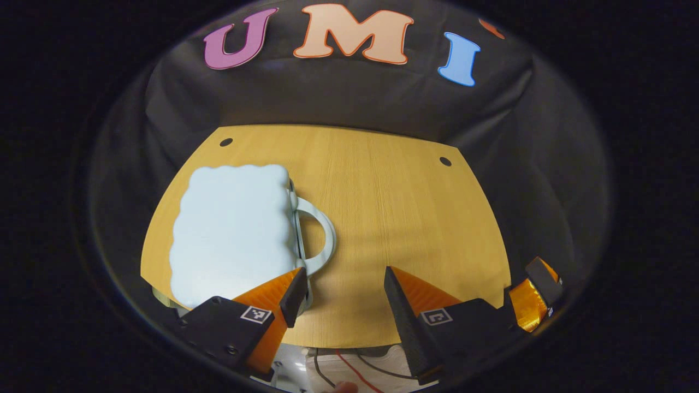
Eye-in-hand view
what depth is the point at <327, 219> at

33.1 centimeters

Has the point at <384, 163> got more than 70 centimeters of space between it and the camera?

no

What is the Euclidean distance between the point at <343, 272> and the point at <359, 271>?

3.1 centimeters

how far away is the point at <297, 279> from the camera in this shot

12.8 centimeters

